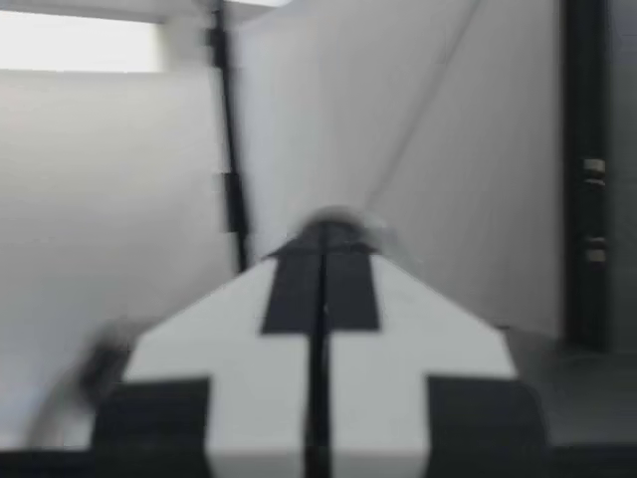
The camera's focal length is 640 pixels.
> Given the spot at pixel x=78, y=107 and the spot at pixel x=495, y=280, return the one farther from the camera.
The spot at pixel x=78, y=107 is further.
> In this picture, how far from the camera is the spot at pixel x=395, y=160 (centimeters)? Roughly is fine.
The spot at pixel x=395, y=160 sits about 56 cm away.
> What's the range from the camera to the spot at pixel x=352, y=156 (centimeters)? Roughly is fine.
Close to 62 cm.
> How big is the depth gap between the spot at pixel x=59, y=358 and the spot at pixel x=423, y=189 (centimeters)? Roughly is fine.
Looks like 43 cm.
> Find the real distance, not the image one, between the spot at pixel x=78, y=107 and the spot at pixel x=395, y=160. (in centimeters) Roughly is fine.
Roughly 55 cm.
